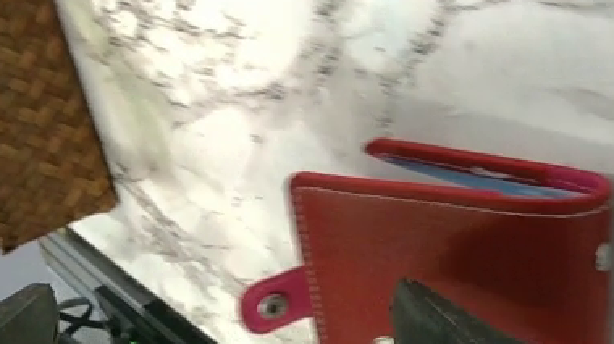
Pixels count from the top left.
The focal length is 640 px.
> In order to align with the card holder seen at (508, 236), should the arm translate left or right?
right
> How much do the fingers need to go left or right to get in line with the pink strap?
1.5 cm right.
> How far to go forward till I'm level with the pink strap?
Something like 3.2 cm.
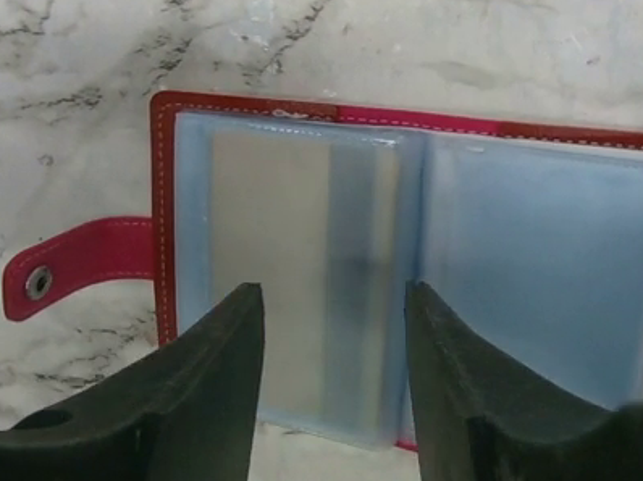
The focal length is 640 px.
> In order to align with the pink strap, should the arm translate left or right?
left
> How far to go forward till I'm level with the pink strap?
Something like 3.8 cm.
